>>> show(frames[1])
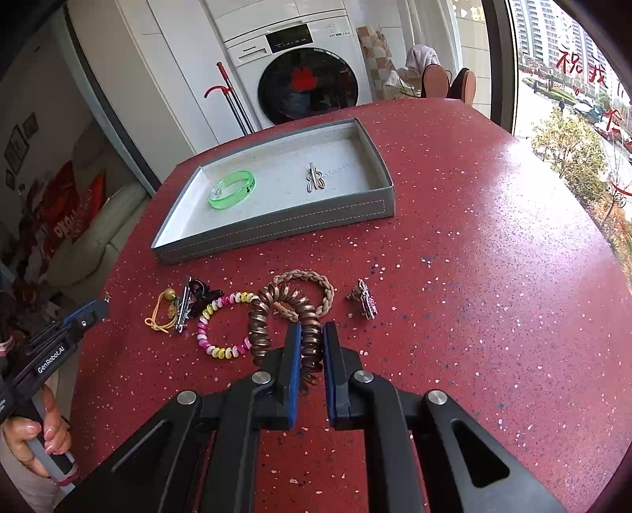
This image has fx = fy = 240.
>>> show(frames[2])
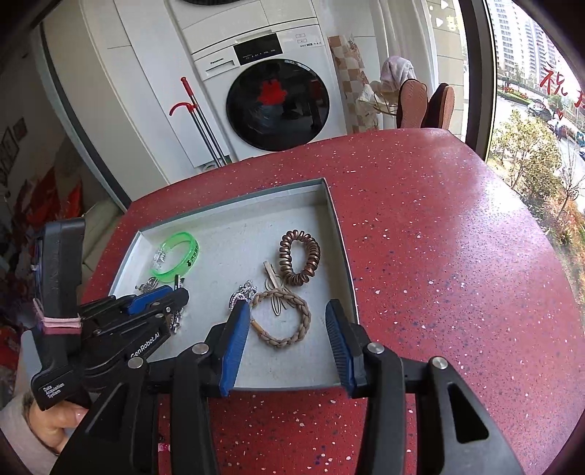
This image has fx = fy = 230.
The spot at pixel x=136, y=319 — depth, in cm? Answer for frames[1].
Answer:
25.2 centimeters.
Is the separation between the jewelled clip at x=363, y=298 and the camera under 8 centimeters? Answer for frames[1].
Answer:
No.
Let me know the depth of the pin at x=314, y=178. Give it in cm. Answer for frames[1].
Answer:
It's 29.4 centimeters away.
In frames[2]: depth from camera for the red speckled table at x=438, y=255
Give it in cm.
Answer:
18.4 centimeters, roughly.
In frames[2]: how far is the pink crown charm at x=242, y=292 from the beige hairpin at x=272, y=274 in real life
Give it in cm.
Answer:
Estimated: 3.4 centimeters.
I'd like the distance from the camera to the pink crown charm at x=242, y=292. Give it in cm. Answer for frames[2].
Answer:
Estimated at 21.3 centimeters.
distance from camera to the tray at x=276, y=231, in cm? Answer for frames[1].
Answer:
24.5 centimeters.
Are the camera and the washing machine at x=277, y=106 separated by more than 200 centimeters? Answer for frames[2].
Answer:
No.
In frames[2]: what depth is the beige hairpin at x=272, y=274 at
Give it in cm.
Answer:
I'd say 21.3 centimeters.
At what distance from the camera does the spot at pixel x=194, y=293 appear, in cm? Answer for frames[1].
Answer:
I'd estimate 22.2 centimeters.
